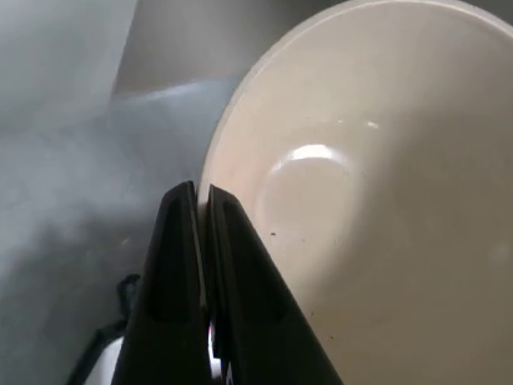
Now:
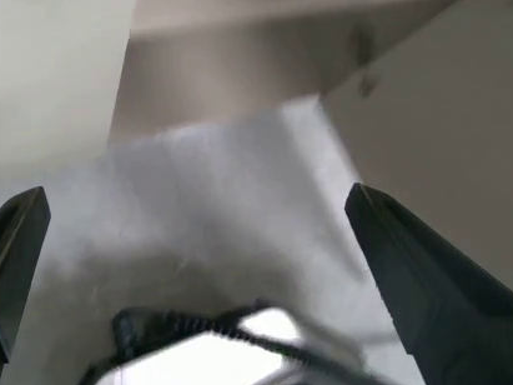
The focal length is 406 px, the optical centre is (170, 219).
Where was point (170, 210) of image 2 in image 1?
[170, 173]
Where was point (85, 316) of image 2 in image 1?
[85, 280]
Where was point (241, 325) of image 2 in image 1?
hidden
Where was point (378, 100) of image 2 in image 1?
hidden
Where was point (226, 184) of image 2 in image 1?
hidden
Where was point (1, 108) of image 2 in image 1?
out of view
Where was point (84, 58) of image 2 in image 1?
[90, 11]
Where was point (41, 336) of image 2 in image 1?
[41, 300]
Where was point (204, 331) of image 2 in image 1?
hidden
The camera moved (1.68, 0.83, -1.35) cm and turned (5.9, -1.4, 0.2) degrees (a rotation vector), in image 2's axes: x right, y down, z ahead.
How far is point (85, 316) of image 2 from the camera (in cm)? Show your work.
Same point in image 1: (85, 280)
Lens distortion: small
Without the rotation = (85, 280) rotated by (-5.9, 1.4, -0.2) degrees = (94, 323)
Shift in x = 94 − 85 = 9 px, too small to triangulate
Estimated depth ≈ 68.3 cm
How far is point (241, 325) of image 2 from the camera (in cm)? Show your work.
Same point in image 1: hidden, so can't triangulate
Estimated depth ≈ 47.8 cm
